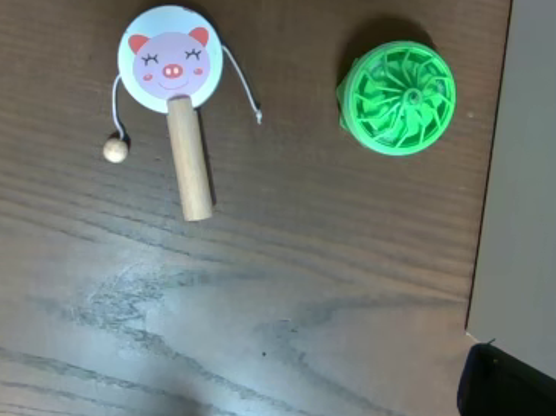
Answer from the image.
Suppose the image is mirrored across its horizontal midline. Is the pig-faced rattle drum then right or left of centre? left
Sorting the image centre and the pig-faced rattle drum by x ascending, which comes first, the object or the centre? the object
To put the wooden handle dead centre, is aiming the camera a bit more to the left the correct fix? yes
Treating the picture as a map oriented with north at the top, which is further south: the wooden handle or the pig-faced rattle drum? the wooden handle
